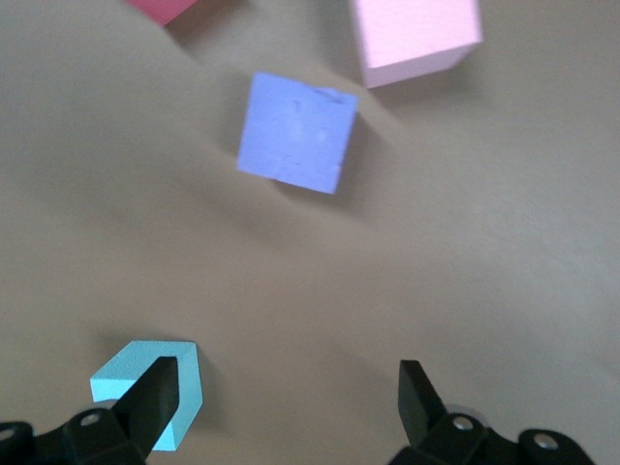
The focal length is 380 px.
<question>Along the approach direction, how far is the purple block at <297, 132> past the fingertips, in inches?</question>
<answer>2.8</answer>
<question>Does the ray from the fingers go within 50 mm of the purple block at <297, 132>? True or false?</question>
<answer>False</answer>
